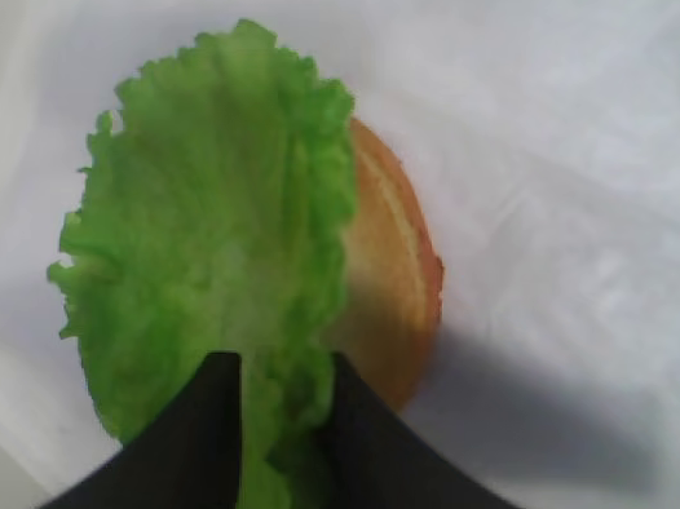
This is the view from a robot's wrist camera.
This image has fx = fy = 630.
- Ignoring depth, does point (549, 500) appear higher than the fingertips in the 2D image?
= No
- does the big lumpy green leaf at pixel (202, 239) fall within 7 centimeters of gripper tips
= Yes
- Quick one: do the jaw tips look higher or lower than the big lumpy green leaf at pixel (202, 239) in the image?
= Lower
